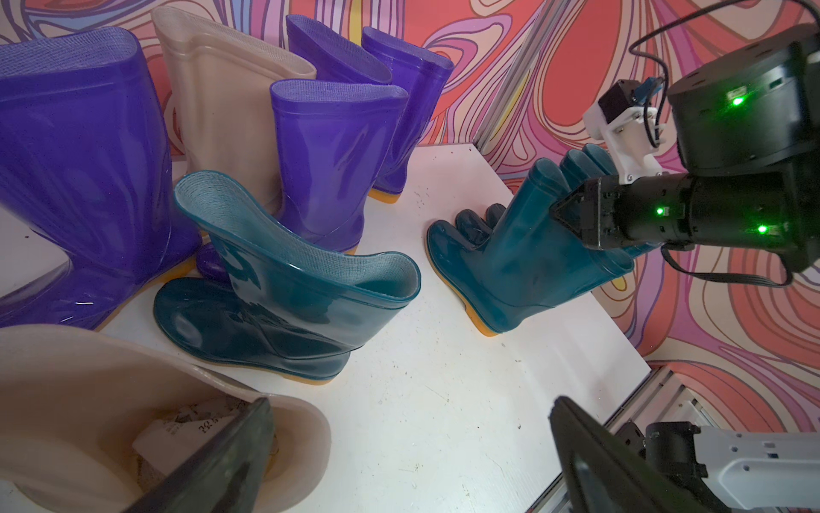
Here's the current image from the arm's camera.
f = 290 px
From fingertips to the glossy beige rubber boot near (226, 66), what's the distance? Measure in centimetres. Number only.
37.9

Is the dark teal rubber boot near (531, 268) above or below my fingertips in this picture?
above

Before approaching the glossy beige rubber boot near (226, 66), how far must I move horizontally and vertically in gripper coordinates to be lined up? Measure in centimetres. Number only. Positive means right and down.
-20.0, -11.6

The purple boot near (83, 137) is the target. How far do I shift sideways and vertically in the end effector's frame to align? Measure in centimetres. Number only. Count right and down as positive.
-26.5, -6.1

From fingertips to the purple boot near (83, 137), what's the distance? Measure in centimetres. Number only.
32.7

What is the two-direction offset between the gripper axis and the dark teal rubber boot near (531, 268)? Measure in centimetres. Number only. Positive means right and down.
17.9, 12.5

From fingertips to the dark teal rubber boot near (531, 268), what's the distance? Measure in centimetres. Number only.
37.9

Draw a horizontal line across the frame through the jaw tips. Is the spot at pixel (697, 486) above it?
no

